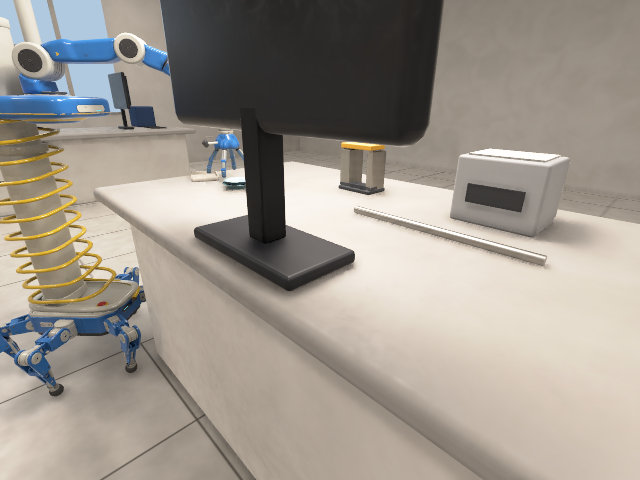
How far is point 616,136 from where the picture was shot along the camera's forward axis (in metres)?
4.306

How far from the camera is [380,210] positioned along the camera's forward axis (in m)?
1.047

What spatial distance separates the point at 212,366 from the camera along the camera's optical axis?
1062mm

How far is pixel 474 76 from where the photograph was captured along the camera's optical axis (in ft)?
17.398

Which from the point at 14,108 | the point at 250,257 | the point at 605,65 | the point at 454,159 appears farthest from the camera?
the point at 454,159

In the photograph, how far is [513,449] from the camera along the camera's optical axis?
322mm

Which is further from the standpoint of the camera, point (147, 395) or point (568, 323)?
point (147, 395)

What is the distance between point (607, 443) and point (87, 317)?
1642 millimetres

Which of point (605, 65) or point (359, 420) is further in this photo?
point (605, 65)

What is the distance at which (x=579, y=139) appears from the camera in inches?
180.23

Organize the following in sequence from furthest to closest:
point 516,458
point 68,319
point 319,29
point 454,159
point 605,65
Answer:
1. point 454,159
2. point 605,65
3. point 68,319
4. point 319,29
5. point 516,458

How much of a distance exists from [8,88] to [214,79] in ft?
3.385

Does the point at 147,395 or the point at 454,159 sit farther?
the point at 454,159

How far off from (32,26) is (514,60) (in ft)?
18.304

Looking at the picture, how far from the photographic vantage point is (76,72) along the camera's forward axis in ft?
16.794

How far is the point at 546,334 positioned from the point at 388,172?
18.558ft

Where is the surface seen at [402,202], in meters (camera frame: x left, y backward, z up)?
(-0.276, -1.135, 0.125)

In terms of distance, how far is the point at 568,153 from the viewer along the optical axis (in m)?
4.702

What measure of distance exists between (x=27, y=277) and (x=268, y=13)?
8.664 ft

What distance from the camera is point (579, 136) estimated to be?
4.570 m

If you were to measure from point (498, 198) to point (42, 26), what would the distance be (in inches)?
254.62

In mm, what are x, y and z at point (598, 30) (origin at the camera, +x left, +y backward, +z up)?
(-3426, -4179, 2577)

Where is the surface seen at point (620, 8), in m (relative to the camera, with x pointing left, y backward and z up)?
(-3.537, -3.999, 2.725)
